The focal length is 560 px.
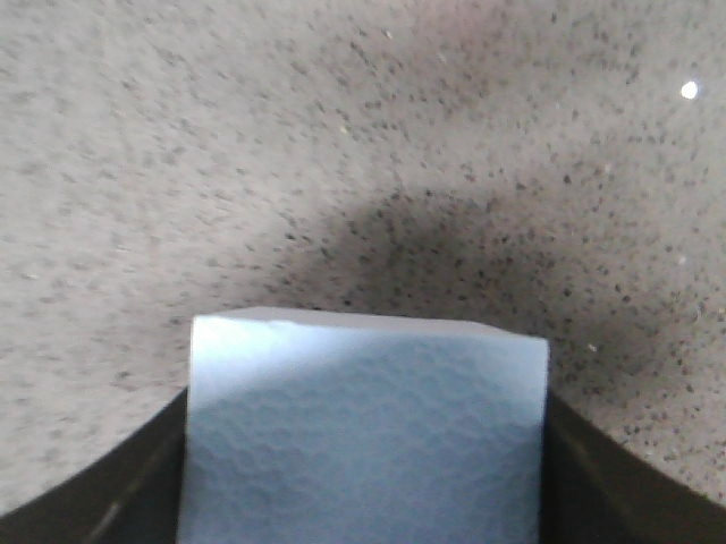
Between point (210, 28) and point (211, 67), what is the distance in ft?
0.042

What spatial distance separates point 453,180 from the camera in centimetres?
17.9

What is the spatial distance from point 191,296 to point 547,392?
0.385 feet

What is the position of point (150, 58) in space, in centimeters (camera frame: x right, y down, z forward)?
(-6.8, -6.5, 18.2)

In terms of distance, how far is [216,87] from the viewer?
0.181 m

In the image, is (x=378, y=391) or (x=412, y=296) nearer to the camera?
(x=378, y=391)

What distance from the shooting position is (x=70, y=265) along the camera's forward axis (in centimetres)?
17.8

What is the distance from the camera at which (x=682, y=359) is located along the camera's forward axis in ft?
0.574

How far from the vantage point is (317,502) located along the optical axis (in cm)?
8.8

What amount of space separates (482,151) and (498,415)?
108mm

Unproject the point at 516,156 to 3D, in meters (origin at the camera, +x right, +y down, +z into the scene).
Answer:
(0.050, -0.033, 0.179)

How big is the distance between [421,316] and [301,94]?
0.081 meters

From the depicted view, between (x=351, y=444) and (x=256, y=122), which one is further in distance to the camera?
(x=256, y=122)

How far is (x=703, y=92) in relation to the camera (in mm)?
180

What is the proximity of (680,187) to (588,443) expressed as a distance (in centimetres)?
12.6

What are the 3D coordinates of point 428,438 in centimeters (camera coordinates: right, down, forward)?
(1.1, 2.9, 9.0)

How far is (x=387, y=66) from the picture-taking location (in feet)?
0.595

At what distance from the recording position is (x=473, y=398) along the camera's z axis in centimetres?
9.1

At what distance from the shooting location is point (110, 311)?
0.177 metres
